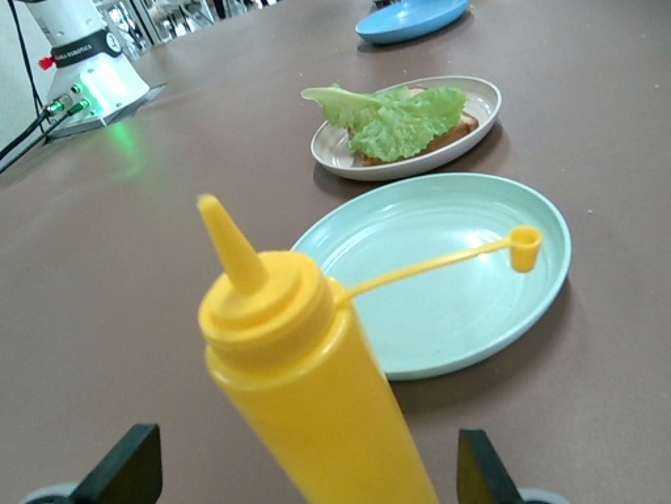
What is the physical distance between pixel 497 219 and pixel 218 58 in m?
0.98

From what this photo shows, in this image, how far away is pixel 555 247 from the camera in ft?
1.03

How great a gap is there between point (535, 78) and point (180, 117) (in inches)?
22.99

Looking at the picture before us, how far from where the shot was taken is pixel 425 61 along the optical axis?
72.0 cm

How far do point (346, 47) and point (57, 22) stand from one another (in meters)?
0.56

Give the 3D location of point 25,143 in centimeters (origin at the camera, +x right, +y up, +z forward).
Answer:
(-62.1, 21.7, 102.5)

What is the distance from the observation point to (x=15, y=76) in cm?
128.2

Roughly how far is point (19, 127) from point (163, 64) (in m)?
0.38

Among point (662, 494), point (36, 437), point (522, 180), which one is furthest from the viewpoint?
point (522, 180)

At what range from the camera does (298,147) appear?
0.61 meters

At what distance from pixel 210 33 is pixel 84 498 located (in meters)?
1.57

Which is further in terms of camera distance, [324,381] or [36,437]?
[36,437]

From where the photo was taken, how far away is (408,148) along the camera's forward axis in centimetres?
45.9

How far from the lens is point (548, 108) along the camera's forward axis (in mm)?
498

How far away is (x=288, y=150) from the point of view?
61.7 cm

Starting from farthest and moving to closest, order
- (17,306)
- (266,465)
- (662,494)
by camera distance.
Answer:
1. (17,306)
2. (266,465)
3. (662,494)

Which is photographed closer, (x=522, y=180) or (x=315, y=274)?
(x=315, y=274)

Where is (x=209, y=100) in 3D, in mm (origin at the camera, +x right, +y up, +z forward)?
(-226, 271, 913)

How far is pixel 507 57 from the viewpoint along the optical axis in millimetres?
634

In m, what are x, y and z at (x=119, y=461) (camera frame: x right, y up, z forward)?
(-0.054, -0.052, 0.127)

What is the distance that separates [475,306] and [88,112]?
3.215 ft

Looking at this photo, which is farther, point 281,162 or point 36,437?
point 281,162

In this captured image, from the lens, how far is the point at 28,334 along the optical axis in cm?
47.0
